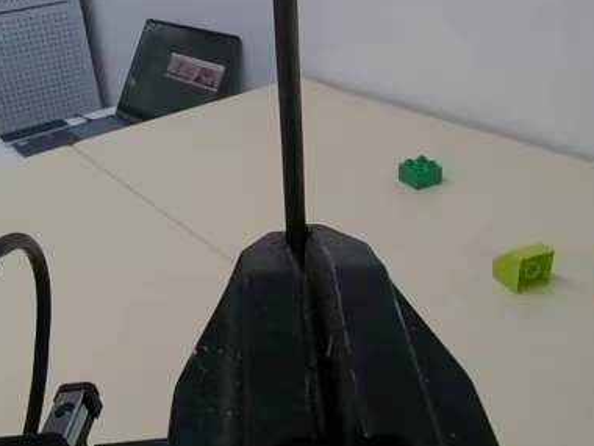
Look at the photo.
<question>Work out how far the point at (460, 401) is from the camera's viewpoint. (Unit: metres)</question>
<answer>0.067 m</answer>
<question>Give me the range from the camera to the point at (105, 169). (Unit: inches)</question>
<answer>28.1 in</answer>
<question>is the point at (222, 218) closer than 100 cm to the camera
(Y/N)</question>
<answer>Y</answer>
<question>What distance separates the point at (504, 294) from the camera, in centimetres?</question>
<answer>46.9 cm</answer>
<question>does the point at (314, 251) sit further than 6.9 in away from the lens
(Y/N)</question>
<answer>N</answer>
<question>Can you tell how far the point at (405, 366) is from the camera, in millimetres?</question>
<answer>67 mm</answer>
